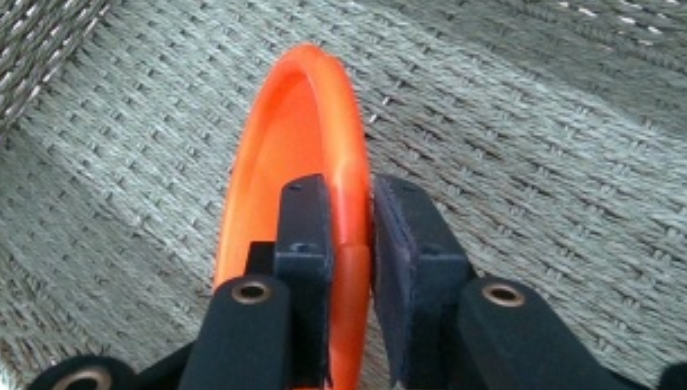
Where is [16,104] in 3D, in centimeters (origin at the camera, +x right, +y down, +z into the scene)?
(-19.4, -5.3, 27.1)

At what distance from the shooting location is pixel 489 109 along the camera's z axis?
22.8 cm

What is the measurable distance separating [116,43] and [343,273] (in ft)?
0.846

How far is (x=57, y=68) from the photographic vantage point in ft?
0.924

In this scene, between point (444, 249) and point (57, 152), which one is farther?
point (57, 152)

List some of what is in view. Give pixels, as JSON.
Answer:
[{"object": "orange plate", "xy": [307, 120]}]

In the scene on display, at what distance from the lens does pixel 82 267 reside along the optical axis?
0.245 meters

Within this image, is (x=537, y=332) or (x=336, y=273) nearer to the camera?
(x=537, y=332)

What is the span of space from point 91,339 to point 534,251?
20.8cm

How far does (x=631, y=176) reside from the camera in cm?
20.9

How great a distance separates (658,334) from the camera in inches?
7.59

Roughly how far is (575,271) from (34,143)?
0.948 feet

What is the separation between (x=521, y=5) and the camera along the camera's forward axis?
0.237 m

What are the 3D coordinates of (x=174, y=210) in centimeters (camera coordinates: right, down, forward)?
(-8.7, 0.8, 24.4)

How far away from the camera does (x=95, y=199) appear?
25.5 centimetres

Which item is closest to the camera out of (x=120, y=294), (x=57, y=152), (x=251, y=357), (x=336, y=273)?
(x=251, y=357)

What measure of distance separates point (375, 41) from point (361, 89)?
27 mm

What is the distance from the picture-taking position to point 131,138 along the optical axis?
26.2cm
